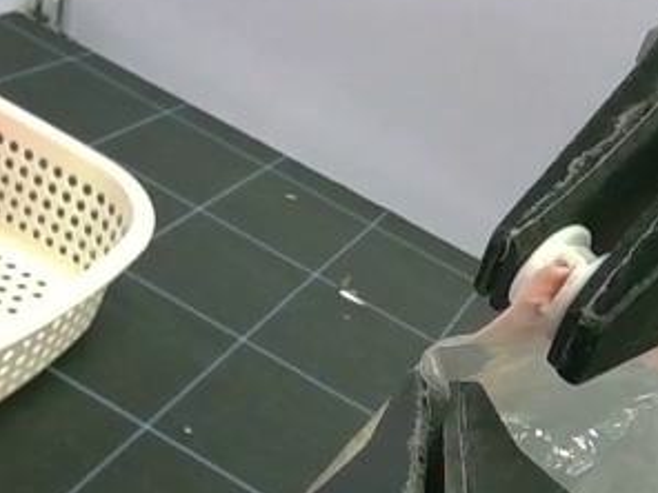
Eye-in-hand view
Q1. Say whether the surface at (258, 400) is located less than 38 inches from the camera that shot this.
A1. yes

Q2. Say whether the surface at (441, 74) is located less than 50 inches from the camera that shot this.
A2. yes

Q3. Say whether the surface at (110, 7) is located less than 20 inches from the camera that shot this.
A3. no

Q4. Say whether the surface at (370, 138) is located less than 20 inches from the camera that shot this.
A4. no

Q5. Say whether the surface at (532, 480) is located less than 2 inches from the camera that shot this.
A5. no

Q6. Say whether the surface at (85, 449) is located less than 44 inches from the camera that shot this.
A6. yes

